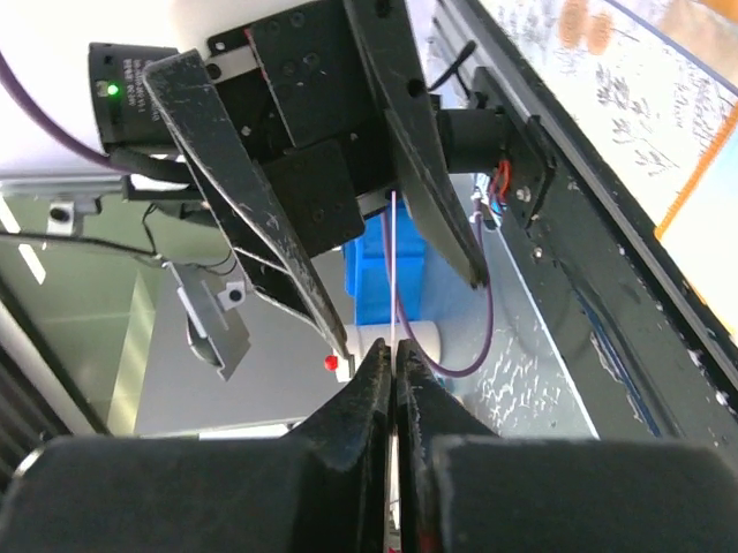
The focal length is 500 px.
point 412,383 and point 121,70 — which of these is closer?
point 412,383

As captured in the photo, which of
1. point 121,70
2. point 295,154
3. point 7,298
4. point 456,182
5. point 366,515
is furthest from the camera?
point 7,298

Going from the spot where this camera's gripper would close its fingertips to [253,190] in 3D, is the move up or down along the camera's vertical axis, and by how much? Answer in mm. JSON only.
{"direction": "up", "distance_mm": 51}

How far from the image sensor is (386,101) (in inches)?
7.66

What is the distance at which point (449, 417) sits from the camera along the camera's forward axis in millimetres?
84

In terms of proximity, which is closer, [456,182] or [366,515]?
[366,515]

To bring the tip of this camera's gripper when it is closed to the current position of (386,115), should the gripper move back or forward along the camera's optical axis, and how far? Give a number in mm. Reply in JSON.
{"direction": "forward", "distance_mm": 46}

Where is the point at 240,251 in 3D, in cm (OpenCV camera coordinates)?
(-5.5, -1.0, 21.7)

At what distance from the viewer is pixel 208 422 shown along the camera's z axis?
2201 mm

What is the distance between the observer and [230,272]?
3.111 ft

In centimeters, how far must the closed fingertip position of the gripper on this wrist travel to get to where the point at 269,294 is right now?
8.9

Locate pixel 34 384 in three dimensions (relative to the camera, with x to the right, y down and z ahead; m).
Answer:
(-2.337, 0.756, 3.595)

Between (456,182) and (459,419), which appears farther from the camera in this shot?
(456,182)

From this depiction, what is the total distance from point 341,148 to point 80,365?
4.188 meters

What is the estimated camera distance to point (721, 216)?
9.90 inches

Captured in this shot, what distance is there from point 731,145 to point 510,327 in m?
0.300

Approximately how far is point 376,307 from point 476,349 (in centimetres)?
26.5

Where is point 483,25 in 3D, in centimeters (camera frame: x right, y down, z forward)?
(12.5, -27.2, 53.5)

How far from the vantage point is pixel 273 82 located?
0.204 metres

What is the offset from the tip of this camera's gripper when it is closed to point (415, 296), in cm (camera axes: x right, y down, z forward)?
(7.4, 1.5, 71.7)

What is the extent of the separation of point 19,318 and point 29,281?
293 millimetres

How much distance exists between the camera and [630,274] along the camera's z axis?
325 mm

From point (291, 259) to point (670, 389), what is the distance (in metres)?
0.255

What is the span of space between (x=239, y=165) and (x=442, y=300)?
586mm

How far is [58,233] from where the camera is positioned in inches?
32.25

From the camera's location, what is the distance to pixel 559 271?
0.408 meters

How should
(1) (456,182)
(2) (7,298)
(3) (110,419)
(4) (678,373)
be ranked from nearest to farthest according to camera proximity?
1. (4) (678,373)
2. (1) (456,182)
3. (2) (7,298)
4. (3) (110,419)
